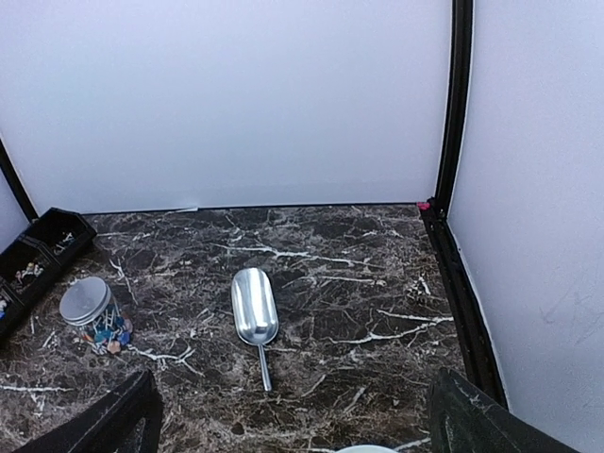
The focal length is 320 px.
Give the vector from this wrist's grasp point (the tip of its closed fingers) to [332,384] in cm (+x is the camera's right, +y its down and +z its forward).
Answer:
(4.9, 14.7, 28.1)

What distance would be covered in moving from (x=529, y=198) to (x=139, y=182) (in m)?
0.790

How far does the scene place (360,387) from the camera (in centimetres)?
36.6

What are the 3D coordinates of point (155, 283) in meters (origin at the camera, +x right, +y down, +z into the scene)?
(-0.250, 0.102, 0.545)

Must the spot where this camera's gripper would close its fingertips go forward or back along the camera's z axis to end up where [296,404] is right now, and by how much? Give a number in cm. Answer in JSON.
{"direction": "forward", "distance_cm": 26.3}

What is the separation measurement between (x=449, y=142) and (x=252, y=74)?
404mm

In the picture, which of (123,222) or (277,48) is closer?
(277,48)

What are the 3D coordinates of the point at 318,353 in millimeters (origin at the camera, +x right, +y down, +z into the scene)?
(34, 170, 414)

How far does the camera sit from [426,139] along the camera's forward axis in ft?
1.971

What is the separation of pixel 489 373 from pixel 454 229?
1.099 feet

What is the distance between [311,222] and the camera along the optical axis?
644mm

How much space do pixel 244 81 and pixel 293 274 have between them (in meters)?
0.367

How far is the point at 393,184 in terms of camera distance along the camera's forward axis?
67.2 centimetres

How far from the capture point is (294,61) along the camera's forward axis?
53.7 cm

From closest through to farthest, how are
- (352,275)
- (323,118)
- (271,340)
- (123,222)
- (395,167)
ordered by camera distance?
(271,340) → (352,275) → (323,118) → (395,167) → (123,222)

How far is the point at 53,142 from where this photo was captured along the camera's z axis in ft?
2.221

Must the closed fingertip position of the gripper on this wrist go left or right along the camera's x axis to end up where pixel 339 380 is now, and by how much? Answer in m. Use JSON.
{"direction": "right", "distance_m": 0.058}

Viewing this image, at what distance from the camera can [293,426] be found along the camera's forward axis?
1.097ft

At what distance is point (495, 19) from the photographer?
34.7 centimetres

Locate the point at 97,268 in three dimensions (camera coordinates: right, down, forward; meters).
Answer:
(-0.410, 0.087, 0.591)

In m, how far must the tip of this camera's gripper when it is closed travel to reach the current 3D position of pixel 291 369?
0.333

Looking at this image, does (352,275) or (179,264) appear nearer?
(352,275)

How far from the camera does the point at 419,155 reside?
625mm

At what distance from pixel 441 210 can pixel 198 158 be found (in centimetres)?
54.7

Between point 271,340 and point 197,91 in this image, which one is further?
point 197,91

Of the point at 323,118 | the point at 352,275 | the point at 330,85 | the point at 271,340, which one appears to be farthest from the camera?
the point at 323,118

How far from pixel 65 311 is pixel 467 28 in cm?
77.6
